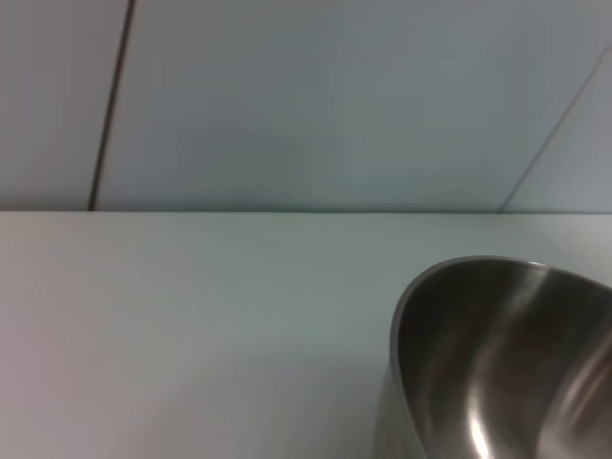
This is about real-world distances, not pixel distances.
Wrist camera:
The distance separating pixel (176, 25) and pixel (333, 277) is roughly 184 mm.
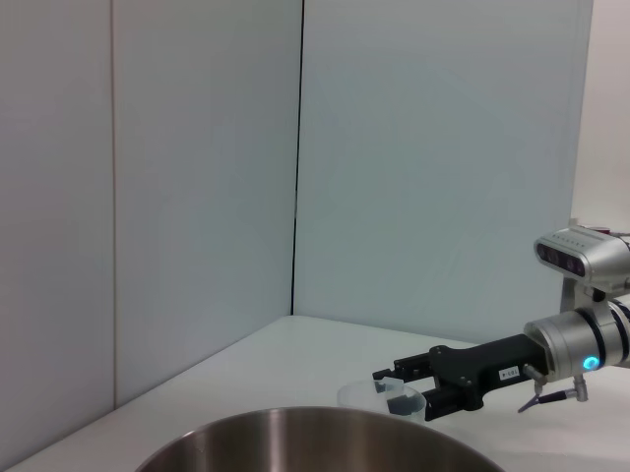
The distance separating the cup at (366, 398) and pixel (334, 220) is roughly 463 mm.
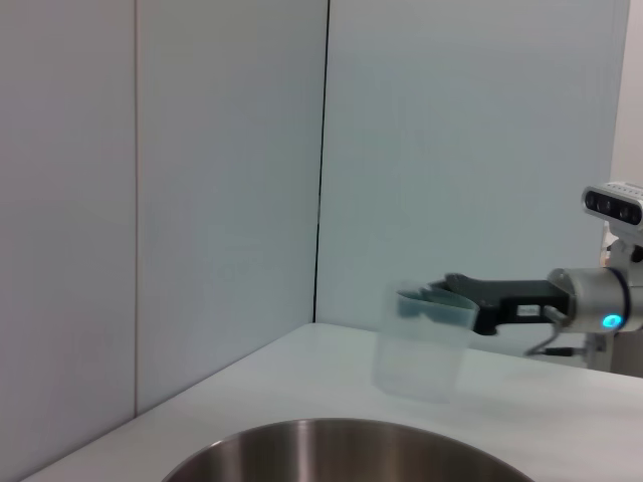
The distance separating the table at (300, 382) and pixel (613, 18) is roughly 587 mm.
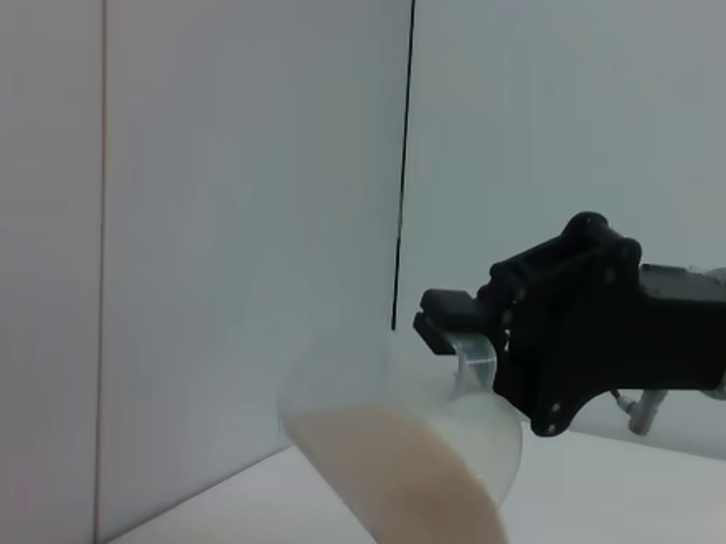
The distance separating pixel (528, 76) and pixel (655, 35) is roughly 112 mm.
